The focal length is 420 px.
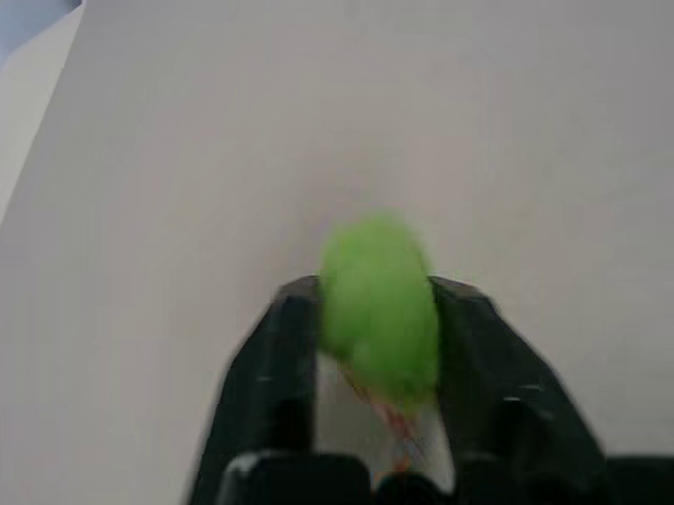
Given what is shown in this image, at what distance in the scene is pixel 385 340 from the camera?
0.262ft

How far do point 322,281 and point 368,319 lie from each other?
0.60 inches

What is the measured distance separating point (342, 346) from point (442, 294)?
0.075 feet

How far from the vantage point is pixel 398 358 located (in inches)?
3.13

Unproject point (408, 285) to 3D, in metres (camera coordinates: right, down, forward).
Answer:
(0.014, 0.006, 0.084)

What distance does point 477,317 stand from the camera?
0.247 ft

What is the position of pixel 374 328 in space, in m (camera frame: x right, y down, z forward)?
(0.007, 0.014, 0.081)

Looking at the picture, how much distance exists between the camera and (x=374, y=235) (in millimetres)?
95

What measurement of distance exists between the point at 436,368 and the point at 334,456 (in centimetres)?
3.1

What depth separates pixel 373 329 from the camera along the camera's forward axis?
0.265ft

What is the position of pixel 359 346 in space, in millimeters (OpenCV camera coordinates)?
(4, 18, 81)

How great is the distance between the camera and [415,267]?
0.09 m

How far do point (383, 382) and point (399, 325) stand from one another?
1.2 cm

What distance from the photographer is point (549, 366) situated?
0.07m

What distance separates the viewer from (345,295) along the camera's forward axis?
3.33 inches

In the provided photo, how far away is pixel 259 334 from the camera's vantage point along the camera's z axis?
72 mm

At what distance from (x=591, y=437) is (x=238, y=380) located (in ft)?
0.20
